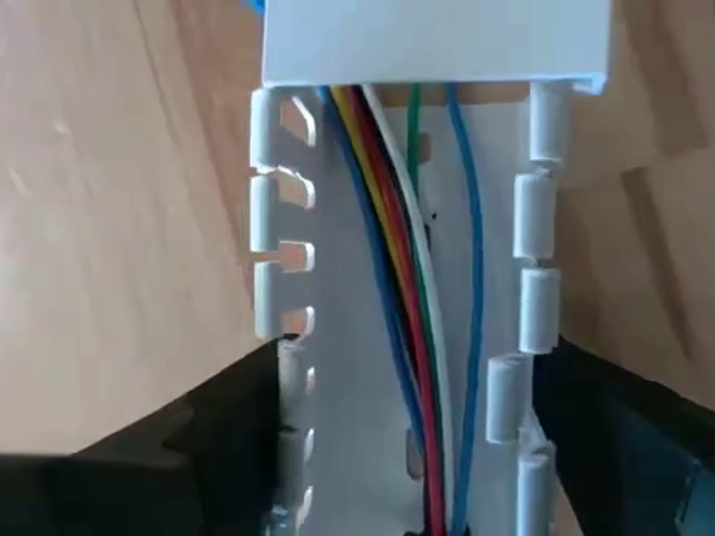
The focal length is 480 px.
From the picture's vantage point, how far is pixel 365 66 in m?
0.079

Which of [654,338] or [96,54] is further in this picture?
[96,54]

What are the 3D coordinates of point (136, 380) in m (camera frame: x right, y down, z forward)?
(-0.064, 0.032, 0.139)

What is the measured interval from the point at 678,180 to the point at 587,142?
0.89 inches

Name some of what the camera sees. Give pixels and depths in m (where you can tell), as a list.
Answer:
- slotted walls (285,390): 0.088 m
- cables (399,224)

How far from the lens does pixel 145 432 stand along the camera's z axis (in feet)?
0.207

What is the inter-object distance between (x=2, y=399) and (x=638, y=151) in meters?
0.192

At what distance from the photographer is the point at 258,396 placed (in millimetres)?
79

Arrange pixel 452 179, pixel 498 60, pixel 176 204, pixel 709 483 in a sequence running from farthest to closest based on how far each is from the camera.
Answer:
1. pixel 176 204
2. pixel 452 179
3. pixel 498 60
4. pixel 709 483

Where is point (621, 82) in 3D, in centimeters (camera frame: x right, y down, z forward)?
(6.3, -4.4, 11.3)

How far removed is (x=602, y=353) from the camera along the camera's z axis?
0.376 ft

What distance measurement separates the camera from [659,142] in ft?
0.367

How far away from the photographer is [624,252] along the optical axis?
11.4cm

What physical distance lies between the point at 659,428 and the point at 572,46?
0.057 m

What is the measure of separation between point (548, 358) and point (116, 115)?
0.131 metres

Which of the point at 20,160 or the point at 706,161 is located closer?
the point at 706,161

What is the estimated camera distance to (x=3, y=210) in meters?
0.147

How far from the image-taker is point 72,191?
0.143 m
